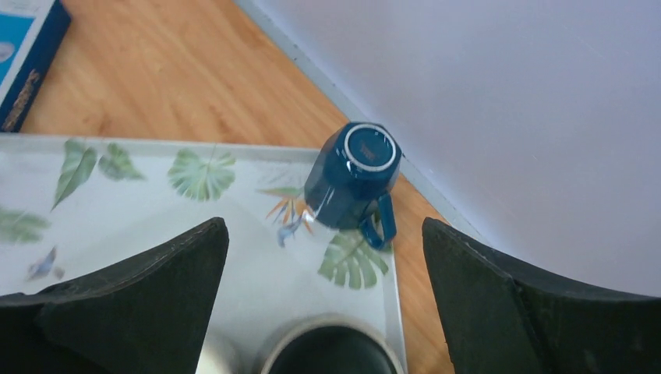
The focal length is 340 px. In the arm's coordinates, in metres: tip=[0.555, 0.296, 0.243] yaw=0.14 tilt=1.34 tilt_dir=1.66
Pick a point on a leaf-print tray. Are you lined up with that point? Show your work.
Leaf-print tray: pixel (102, 196)
Where the gripper would land, going straight down: (278, 293)
Gap right in the picture ≈ -0.186 m
Gap up in the picture ≈ 0.091 m
Picture right, in the arm's axes = (cos(yaw), sin(yaw)) = (cos(0.14), sin(0.14)) = (0.990, 0.140)
Picture up, in the arm's axes = (-sin(yaw), cos(yaw)) = (-0.140, 0.990)
Move = gap right × picture right + gap up × picture up = -0.186 × (0.990, 0.140) + 0.091 × (-0.140, 0.990) = (-0.197, 0.064) m
New position = tip + move = (0.555, 0.296) + (-0.197, 0.064) = (0.358, 0.360) m
Distance to move = √((-0.197)² + 0.064²) = 0.207 m
Lined up (within 0.02 m)? 0.207 ≥ 0.02, so no
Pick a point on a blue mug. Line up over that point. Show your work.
Blue mug: pixel (351, 178)
Where the gripper would land, going straight down: (278, 293)
Gap right in the picture ≈ 0.049 m
Gap up in the picture ≈ 0.082 m
Picture right, in the arm's axes = (cos(yaw), sin(yaw)) = (cos(0.14), sin(0.14)) = (0.990, 0.140)
Picture up, in the arm's axes = (-sin(yaw), cos(yaw)) = (-0.140, 0.990)
Move = gap right × picture right + gap up × picture up = 0.049 × (0.990, 0.140) + 0.082 × (-0.140, 0.990) = (0.037, 0.088) m
New position = tip + move = (0.555, 0.296) + (0.037, 0.088) = (0.592, 0.384) m
Distance to move = √(0.037² + 0.088²) = 0.095 m
Lined up before the move (within 0.02 m)? 0.095 ≥ 0.02, so no
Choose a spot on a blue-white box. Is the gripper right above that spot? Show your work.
Blue-white box: pixel (35, 19)
Where the gripper would land, going straight down: (278, 293)
Gap right in the picture ≈ -0.297 m
Gap up in the picture ≈ 0.286 m
Picture right, in the arm's axes = (cos(yaw), sin(yaw)) = (cos(0.14), sin(0.14)) = (0.990, 0.140)
Picture up, in the arm's axes = (-sin(yaw), cos(yaw)) = (-0.140, 0.990)
Move = gap right × picture right + gap up × picture up = -0.297 × (0.990, 0.140) + 0.286 × (-0.140, 0.990) = (-0.334, 0.242) m
New position = tip + move = (0.555, 0.296) + (-0.334, 0.242) = (0.221, 0.538) m
Distance to move = √((-0.334)² + 0.242²) = 0.412 m
Lined up (within 0.02 m)? 0.412 ≥ 0.02, so no
